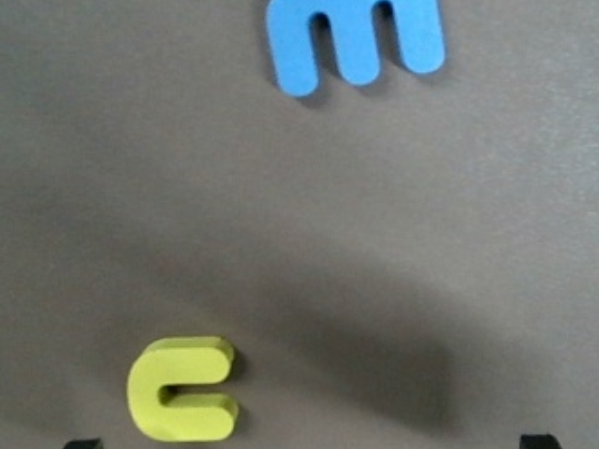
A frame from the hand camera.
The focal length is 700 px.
The small yellow letter: how wide?
(A) 1.0 cm
(B) 2.1 cm
-> B
Tell me the distance from the viewpoint to the small yellow letter.
(A) 1.8 cm
(B) 3.8 cm
(C) 16.3 cm
(D) 7.8 cm
-> C
